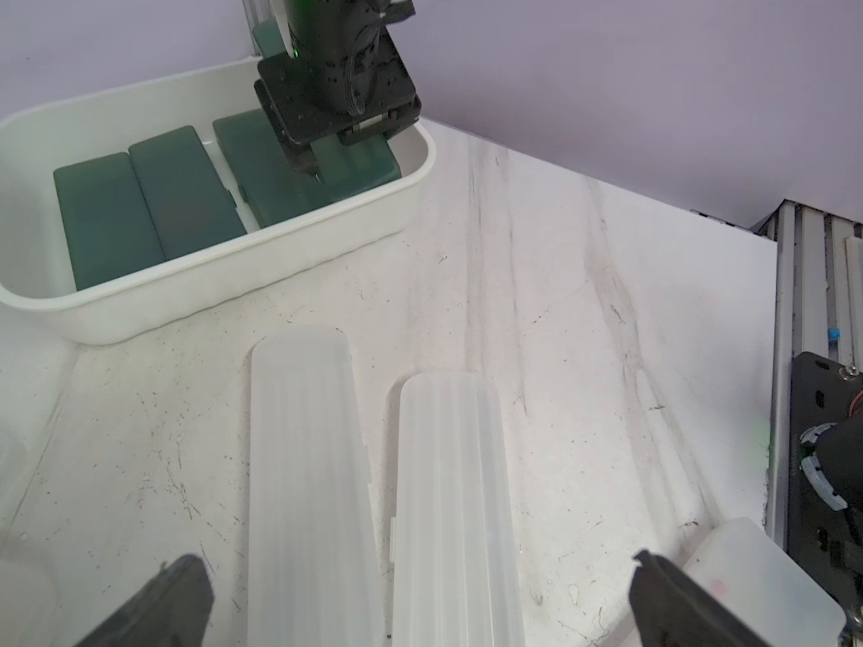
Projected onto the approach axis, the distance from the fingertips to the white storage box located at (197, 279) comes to 24.8 cm.
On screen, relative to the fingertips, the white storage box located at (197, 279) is higher.
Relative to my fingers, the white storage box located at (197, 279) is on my left.
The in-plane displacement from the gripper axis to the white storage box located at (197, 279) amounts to 17.6 cm left and 2.3 cm down.
